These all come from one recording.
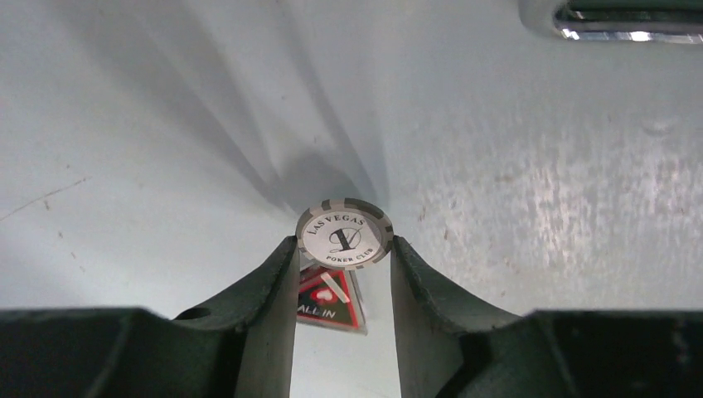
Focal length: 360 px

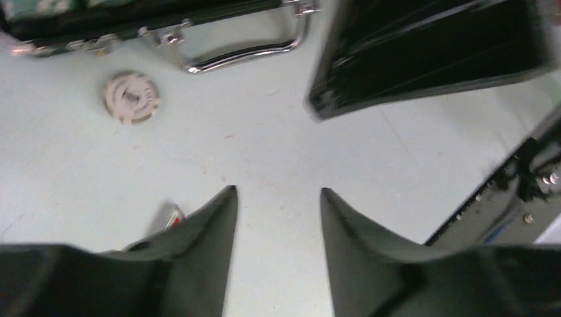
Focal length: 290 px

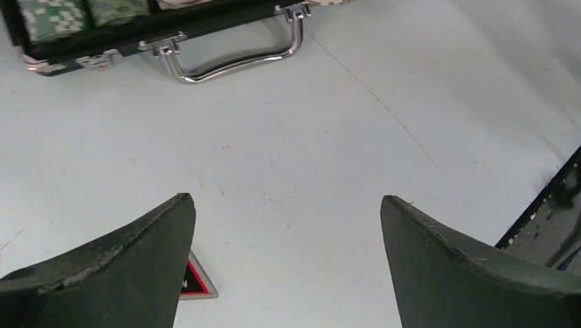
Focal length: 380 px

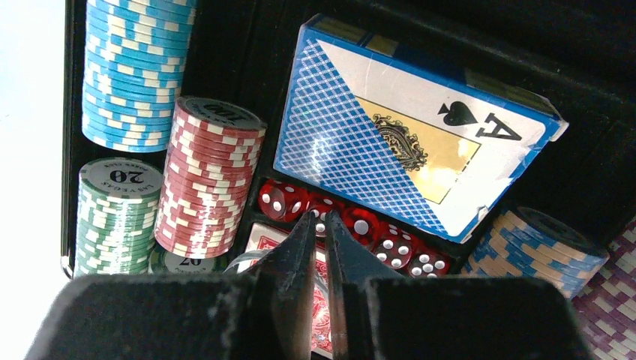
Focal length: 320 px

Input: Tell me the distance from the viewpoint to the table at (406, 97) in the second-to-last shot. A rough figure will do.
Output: Approximately 34 cm
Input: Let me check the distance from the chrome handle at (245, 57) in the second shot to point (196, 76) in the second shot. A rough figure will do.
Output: Approximately 4 cm
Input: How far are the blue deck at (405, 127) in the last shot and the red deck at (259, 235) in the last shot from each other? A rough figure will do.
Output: Approximately 9 cm
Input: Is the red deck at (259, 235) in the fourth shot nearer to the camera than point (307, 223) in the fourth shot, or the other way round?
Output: Point (307, 223) in the fourth shot
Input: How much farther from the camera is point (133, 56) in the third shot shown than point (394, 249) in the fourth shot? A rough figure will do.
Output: 15 cm
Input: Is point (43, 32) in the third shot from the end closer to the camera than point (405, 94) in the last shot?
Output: No
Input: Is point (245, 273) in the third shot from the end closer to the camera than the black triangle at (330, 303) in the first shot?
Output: No
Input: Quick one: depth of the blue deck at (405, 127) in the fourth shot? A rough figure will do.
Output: Approximately 12 cm
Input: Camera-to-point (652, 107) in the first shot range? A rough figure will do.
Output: Approximately 12 cm
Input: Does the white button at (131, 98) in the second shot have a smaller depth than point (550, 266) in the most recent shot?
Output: No
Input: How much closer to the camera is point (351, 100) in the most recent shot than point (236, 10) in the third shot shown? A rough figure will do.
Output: 16 cm
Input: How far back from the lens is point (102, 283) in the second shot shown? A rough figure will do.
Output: Approximately 4 cm
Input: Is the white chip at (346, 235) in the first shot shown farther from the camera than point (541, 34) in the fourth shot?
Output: Yes
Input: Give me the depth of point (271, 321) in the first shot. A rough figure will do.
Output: Approximately 8 cm
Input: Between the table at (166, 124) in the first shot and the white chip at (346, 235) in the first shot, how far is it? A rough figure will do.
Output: Approximately 8 cm
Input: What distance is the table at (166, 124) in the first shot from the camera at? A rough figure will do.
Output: Approximately 13 cm
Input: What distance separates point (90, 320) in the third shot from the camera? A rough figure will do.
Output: Approximately 7 cm
